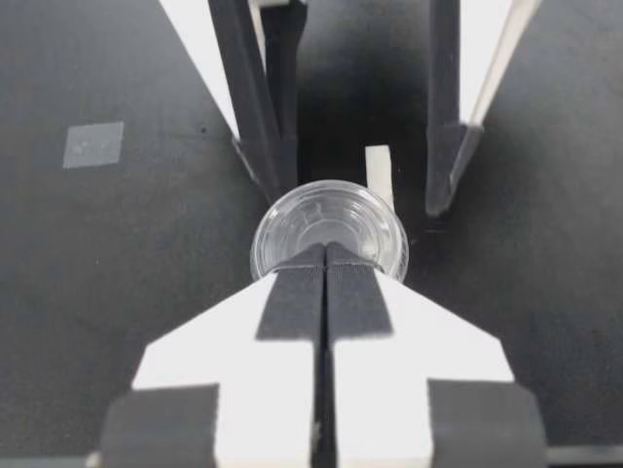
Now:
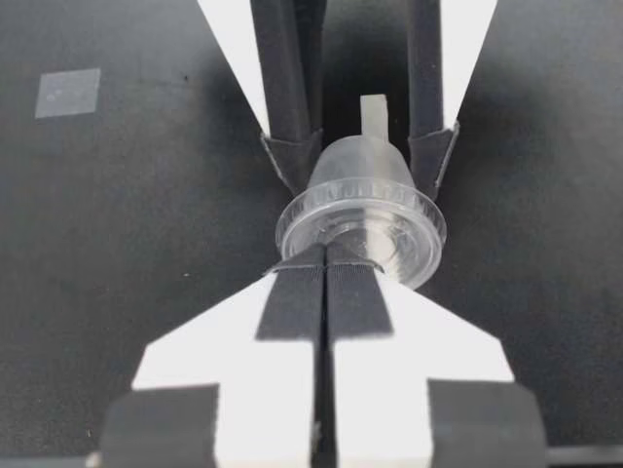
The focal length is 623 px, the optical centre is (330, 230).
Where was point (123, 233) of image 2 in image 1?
[144, 276]
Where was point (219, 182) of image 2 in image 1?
[234, 228]
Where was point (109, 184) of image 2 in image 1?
[132, 230]
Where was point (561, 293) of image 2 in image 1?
[554, 333]
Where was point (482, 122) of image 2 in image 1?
[479, 171]
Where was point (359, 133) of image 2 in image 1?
[364, 184]
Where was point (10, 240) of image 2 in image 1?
[39, 282]
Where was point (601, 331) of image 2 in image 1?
[592, 369]
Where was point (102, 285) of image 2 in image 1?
[125, 325]
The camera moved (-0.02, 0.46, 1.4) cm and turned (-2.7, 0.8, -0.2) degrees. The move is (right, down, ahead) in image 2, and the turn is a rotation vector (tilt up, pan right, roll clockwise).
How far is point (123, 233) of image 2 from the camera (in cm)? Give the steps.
Same point in image 1: (144, 276)
Lens distortion: small
Corrected for the turn = (144, 276) rotated by (2.7, -0.8, 0.2) degrees = (135, 246)
Disparity in y = 246 − 233 = 13 px
Pixels from centre = 246 − 230 = 16 px
Depth = (focal length × move down − pixels from centre × move ahead) ÷ disparity = (623 × 0.46 − 16 × 1.4) ÷ 13 = (286.58 − 22.4) ÷ 13 = 264.18 ÷ 13 = 20.3 cm
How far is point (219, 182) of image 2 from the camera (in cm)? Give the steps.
Same point in image 1: (234, 228)
Lens distortion: small
Corrected for the turn = (234, 228) rotated by (2.7, -0.8, 0.2) degrees = (225, 198)
Disparity in y = 198 − 182 = 16 px
Pixels from centre = 198 − 230 = -32 px
Depth = (focal length × move down − pixels from centre × move ahead) ÷ disparity = (623 × 0.46 − (-32) × 1.4) ÷ 16 = (286.58 − (-44.8)) ÷ 16 = 331.38 ÷ 16 = 20.7 cm
